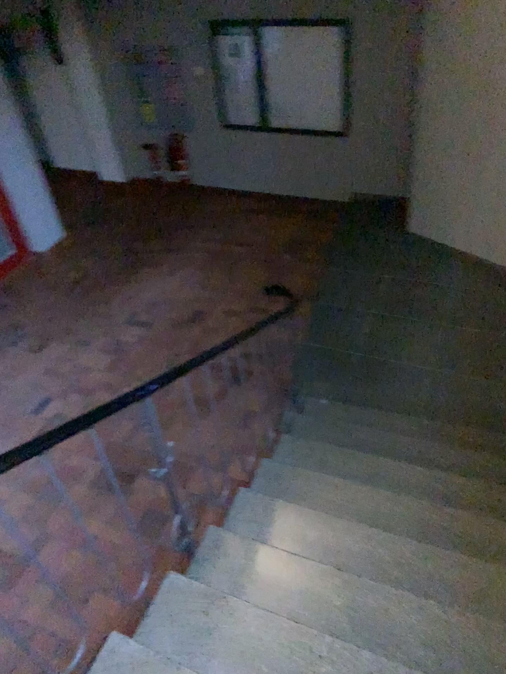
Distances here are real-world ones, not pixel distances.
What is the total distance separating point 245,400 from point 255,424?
0.30 m

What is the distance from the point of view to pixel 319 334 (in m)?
4.79

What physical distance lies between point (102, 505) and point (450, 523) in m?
2.40

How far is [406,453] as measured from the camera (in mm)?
3250

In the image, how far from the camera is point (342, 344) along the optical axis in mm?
4656

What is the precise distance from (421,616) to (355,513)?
63cm

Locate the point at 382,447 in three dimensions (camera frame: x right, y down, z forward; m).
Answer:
(0.77, 0.70, 3.31)

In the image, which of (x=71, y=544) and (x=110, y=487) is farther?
(x=110, y=487)

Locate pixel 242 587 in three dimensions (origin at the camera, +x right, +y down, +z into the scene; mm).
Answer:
(-34, 926, 2016)

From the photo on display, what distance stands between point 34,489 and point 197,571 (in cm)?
245

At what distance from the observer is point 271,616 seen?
1879 mm

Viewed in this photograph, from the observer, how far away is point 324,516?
2.53 meters

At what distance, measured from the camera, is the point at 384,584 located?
6.98 ft

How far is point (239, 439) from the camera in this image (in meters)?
4.22

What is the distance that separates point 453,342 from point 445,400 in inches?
30.3

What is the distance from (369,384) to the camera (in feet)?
13.9

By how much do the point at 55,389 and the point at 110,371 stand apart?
0.49m

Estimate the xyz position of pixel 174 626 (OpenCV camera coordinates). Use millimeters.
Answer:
(-253, 965, 1821)

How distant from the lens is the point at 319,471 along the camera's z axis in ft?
9.64
